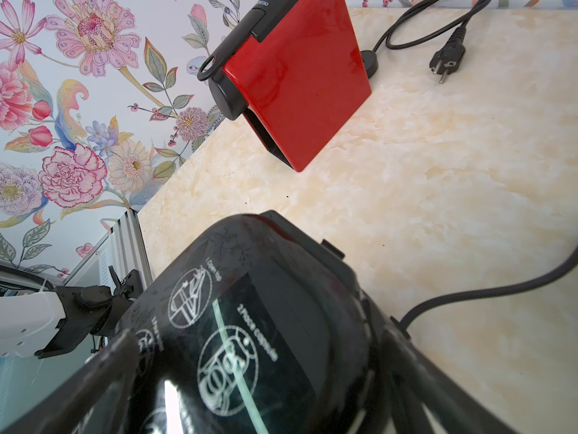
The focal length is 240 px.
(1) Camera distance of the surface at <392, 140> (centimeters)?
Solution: 37cm
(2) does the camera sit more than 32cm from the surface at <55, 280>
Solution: Yes
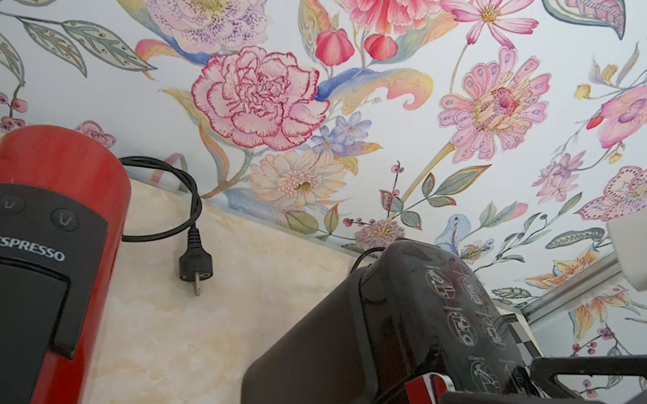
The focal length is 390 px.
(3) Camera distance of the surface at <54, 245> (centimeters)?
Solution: 17cm
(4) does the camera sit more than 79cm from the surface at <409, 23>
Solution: No
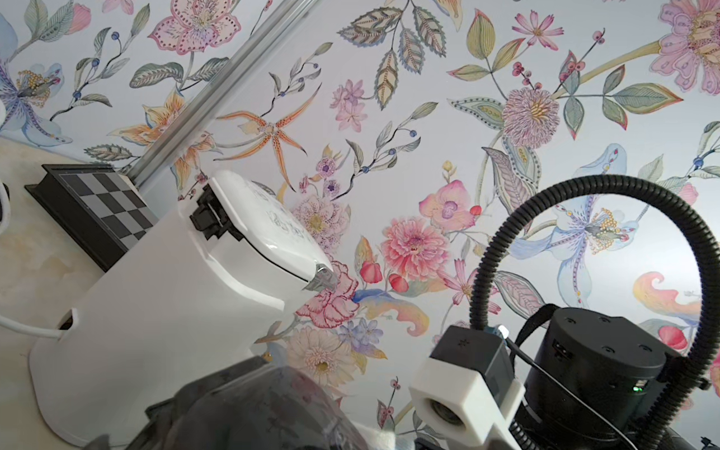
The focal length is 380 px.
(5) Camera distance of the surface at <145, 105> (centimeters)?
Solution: 65cm
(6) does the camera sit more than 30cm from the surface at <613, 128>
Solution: Yes
